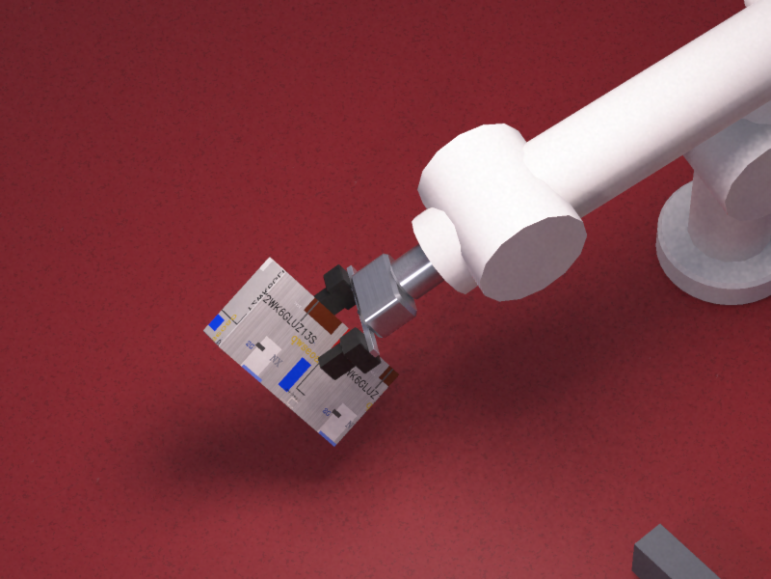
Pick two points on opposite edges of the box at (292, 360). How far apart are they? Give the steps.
Real span ≈ 9.1 cm
Edges: (267, 389), (334, 315)
Apparent span = √((334 - 267)² + (389 - 315)²) = 100 px
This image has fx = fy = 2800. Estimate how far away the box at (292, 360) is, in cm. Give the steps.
Distance from the camera = focal length × real span / apparent span = 2800 × 9.1 / 100 = 254.8 cm
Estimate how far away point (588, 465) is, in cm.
267.0
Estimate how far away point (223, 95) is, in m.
2.95
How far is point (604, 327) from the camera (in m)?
2.76
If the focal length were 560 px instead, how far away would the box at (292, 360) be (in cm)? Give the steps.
Distance from the camera = focal length × real span / apparent span = 560 × 9.1 / 100 = 51.0 cm
